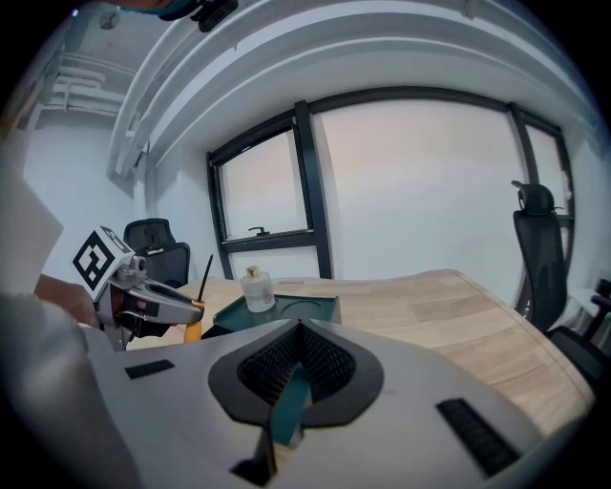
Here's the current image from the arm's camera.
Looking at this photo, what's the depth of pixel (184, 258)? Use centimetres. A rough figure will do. 80 centimetres.
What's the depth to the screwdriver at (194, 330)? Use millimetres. 162 millimetres.
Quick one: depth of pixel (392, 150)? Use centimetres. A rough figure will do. 67 centimetres.
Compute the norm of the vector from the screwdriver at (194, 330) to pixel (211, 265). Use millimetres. 1070 millimetres.
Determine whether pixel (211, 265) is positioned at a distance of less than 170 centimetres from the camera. Yes.
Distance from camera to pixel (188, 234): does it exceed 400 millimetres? Yes.
